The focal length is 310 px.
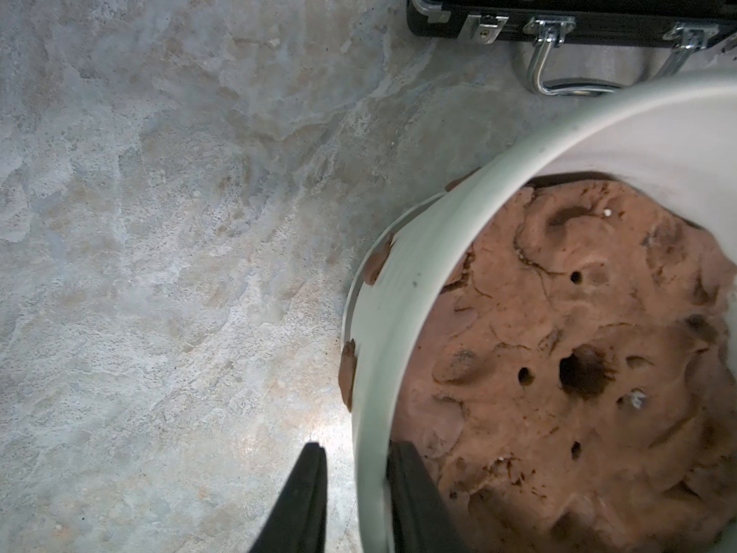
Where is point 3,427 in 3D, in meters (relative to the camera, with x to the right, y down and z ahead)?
(-0.287, 0.111, 0.232)

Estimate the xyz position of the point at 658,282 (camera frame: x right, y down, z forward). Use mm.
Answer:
(127, 2, 139)

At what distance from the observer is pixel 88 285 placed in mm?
232

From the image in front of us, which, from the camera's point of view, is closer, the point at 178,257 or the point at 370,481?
the point at 370,481

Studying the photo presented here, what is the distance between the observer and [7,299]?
228mm

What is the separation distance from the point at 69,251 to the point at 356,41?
267mm

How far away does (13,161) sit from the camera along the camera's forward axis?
22.5 cm

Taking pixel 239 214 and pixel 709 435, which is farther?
pixel 239 214

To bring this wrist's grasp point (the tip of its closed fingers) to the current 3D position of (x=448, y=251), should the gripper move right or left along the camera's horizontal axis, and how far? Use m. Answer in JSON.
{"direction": "right", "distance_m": 0.023}

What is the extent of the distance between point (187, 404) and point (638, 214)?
0.999 feet

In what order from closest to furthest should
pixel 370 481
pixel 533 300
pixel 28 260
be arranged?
pixel 370 481, pixel 533 300, pixel 28 260

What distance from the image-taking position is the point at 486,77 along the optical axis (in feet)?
0.812

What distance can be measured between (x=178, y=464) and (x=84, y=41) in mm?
312

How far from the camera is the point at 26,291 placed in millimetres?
229

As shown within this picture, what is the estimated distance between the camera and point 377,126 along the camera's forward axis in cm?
24.3

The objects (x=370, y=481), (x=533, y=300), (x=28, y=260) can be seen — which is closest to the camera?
(x=370, y=481)

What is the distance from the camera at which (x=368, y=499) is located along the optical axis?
83 mm

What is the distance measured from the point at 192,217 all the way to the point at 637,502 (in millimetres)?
303

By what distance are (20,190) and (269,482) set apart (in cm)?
28.6

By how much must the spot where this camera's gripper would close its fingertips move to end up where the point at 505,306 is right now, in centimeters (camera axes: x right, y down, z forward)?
(5.8, -4.0, 3.3)

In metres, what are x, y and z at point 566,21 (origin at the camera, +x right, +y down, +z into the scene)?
(0.135, -0.163, 0.218)

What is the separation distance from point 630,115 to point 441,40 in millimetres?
208

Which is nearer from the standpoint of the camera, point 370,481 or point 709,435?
point 370,481

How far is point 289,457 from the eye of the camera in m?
0.250

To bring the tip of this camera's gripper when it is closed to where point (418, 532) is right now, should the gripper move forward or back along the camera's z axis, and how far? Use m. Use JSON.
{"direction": "back", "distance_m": 0.033}

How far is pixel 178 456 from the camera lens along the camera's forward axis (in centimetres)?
24.3

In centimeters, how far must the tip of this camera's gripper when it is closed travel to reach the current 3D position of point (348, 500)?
20.3
